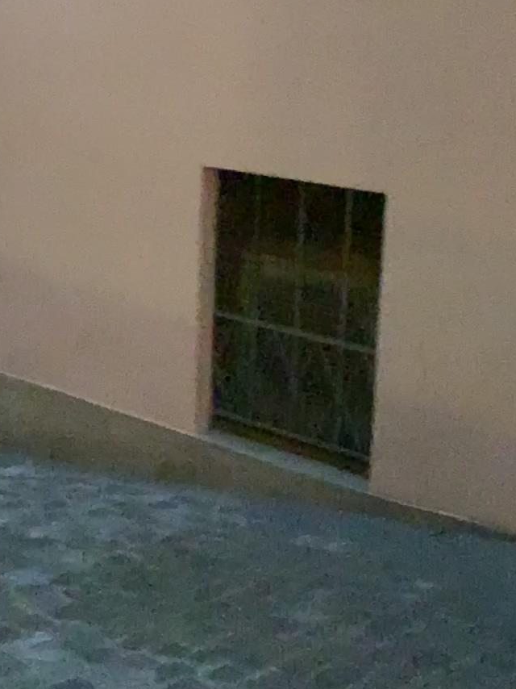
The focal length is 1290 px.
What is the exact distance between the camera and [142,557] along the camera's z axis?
12.6 feet

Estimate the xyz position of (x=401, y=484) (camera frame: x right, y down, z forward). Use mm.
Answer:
(442, 426, 3966)

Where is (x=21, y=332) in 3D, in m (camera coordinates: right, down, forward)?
(-0.91, -0.05, 5.00)

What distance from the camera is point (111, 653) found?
3.17m

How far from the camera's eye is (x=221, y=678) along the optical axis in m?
3.01

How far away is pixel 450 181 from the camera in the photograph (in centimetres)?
366

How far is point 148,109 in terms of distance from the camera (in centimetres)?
437

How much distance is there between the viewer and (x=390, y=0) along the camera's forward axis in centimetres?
368

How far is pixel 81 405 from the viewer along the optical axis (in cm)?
484

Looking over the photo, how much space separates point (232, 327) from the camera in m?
4.48

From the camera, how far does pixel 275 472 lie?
4389 mm

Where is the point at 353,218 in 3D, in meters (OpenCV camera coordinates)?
(0.30, -0.39, 3.95)
